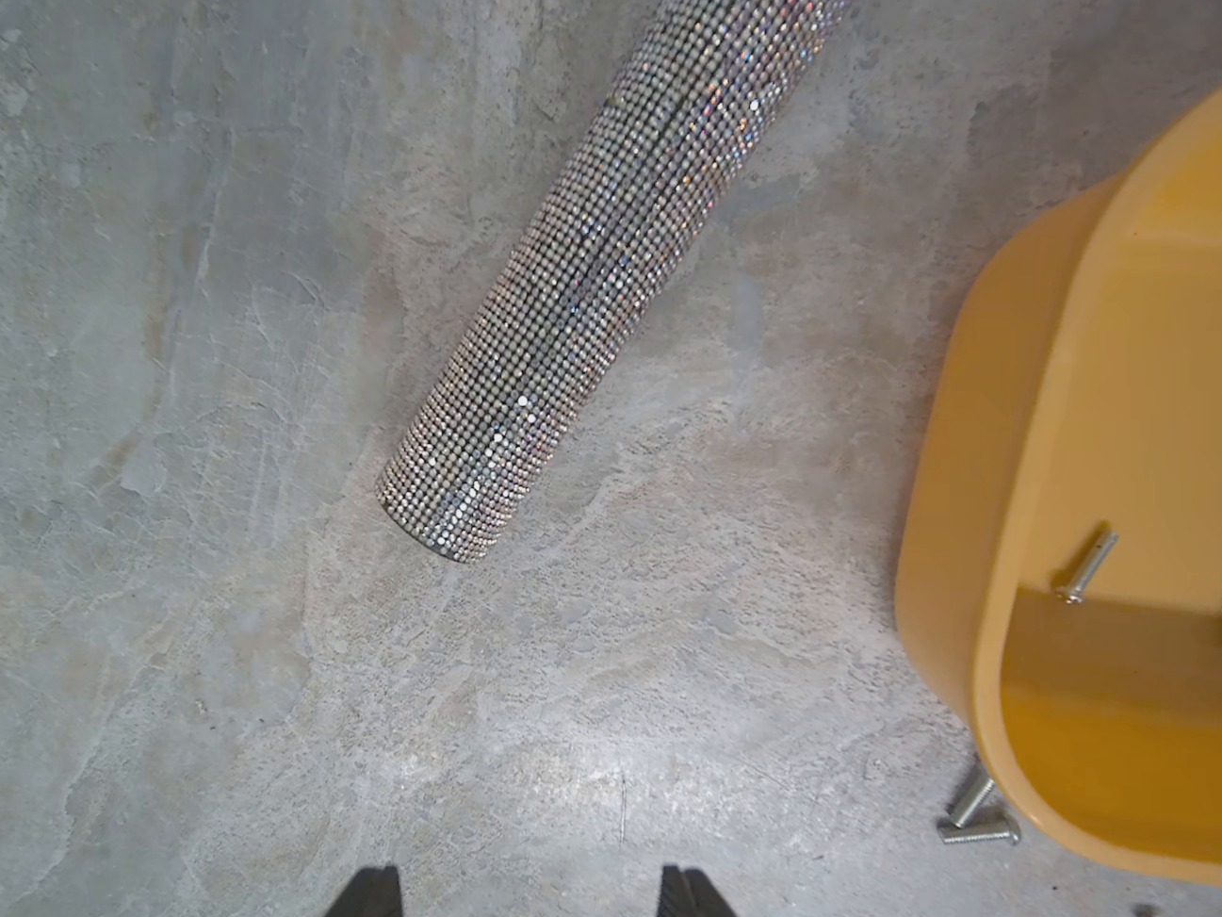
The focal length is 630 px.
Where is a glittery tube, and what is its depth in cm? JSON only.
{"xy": [737, 30], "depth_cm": 14.2}
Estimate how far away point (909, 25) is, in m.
0.174
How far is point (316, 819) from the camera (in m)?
0.231
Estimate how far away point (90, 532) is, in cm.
21.6
